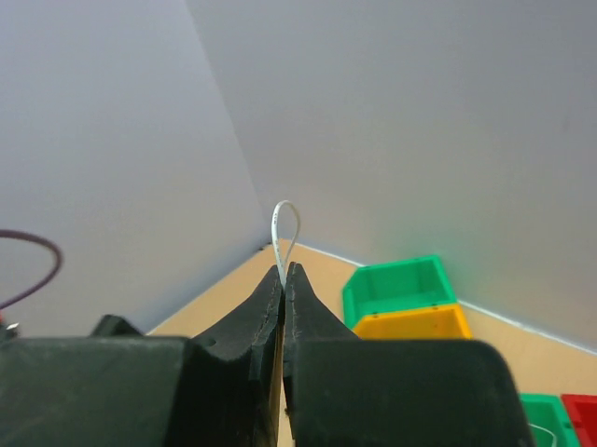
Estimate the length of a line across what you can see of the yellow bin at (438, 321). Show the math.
Physical size: about 15.0 cm
Edges: (358, 322), (465, 321)
Size in the image = sqrt((465 - 358)^2 + (322 - 321)^2) = 107 px
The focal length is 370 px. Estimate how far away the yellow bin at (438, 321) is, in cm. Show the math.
Depth = focal length * physical size / size in the image = 370 * 15.0 / 107 = 51.9 cm
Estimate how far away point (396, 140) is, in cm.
56.9
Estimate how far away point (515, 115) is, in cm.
43.2
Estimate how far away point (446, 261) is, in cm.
62.6
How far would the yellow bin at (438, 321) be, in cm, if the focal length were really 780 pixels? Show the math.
Depth = focal length * physical size / size in the image = 780 * 15.0 / 107 = 109.3 cm
